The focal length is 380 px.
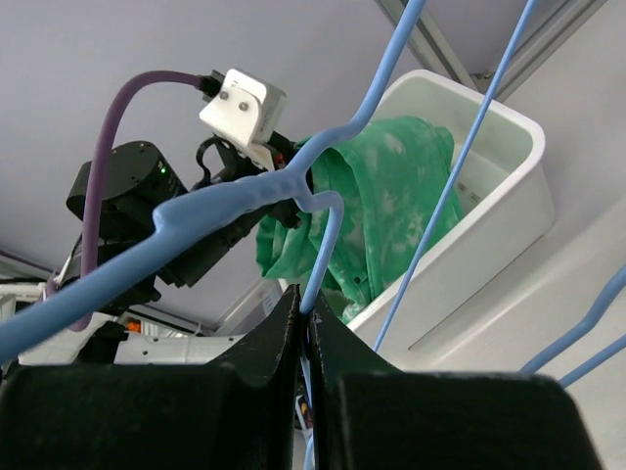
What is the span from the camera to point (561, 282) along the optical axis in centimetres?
45.2

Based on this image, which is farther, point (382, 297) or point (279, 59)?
point (279, 59)

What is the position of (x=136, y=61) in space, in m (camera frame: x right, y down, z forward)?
(-0.247, -0.248, 0.531)

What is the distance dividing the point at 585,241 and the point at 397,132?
262 mm

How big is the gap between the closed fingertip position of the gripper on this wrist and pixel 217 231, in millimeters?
183

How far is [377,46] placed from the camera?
2.040ft

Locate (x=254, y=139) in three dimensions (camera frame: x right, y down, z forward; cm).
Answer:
(-4.1, -7.0, 27.3)

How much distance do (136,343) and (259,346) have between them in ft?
1.571

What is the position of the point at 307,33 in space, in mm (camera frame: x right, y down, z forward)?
(-8, -311, 579)

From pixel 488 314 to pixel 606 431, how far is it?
164 mm

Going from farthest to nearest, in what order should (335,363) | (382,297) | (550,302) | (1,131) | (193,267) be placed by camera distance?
(1,131)
(550,302)
(382,297)
(193,267)
(335,363)

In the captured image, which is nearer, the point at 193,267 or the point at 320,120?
the point at 193,267

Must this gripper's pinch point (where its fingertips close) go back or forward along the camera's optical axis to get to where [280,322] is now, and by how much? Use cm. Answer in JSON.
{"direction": "back", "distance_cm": 4.5}

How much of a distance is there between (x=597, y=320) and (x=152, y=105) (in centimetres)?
63.9

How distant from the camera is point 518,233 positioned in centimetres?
44.3

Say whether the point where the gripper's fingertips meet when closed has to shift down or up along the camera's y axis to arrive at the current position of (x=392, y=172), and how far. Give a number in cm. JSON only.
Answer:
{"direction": "up", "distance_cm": 9.3}

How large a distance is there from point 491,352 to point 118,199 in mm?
445

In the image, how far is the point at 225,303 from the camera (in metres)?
0.869

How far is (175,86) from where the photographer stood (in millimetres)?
566

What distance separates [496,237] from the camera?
0.426m

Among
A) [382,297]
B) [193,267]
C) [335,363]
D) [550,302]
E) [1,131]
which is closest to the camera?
[335,363]

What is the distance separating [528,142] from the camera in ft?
1.274

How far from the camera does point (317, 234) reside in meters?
0.408

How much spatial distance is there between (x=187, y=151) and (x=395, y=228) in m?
0.383

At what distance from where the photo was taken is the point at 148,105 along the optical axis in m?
0.571

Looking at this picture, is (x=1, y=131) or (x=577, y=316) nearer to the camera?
(x=577, y=316)

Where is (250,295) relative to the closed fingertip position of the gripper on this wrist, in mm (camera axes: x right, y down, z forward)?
(-133, 106, 701)
